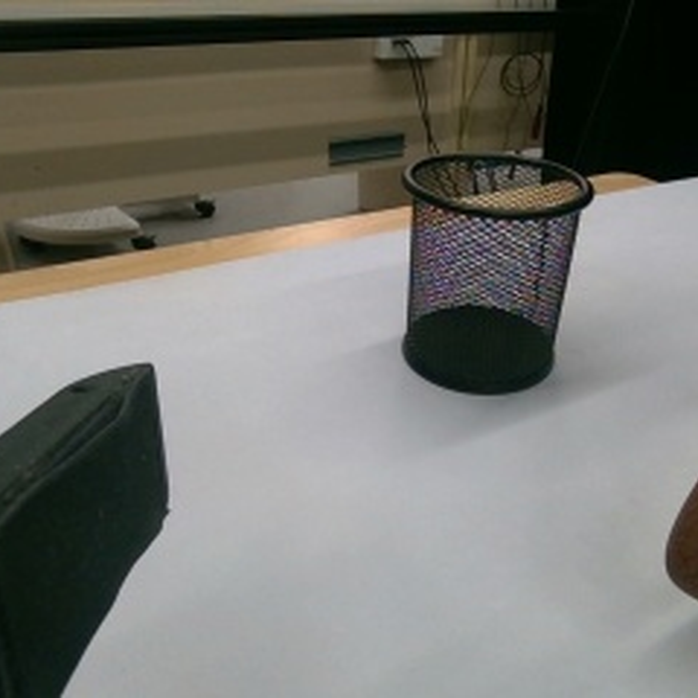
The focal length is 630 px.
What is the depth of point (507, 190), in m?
0.33
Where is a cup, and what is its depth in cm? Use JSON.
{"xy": [492, 269], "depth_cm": 28.4}
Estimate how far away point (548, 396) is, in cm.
31.8
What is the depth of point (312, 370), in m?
0.33
